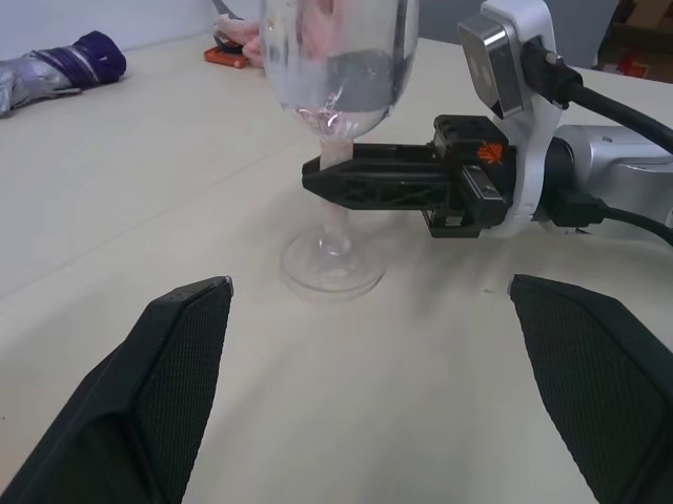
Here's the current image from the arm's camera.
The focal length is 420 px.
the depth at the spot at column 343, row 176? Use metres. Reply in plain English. The spot at column 343, row 176 has a depth from the camera of 0.204 metres.
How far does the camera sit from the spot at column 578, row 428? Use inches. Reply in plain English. The spot at column 578, row 428 sits 3.0 inches from the camera.
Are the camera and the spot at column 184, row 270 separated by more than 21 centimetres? yes
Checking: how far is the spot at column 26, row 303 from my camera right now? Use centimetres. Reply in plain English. The depth of the spot at column 26, row 303 is 24.0 centimetres.
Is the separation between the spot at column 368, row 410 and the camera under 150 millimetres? no
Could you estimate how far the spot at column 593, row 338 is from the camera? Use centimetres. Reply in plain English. In camera coordinates, the spot at column 593, row 338 has a depth of 7.3 centimetres.
